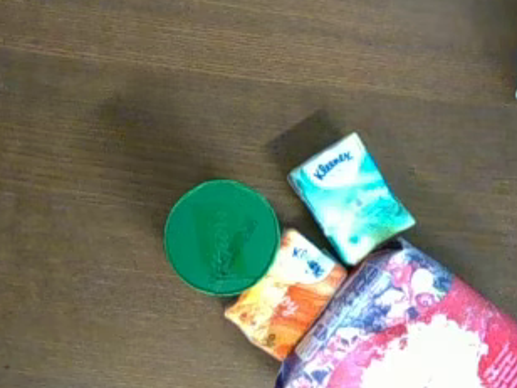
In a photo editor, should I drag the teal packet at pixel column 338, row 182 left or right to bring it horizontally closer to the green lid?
left
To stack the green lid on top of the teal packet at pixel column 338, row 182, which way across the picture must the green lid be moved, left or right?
right
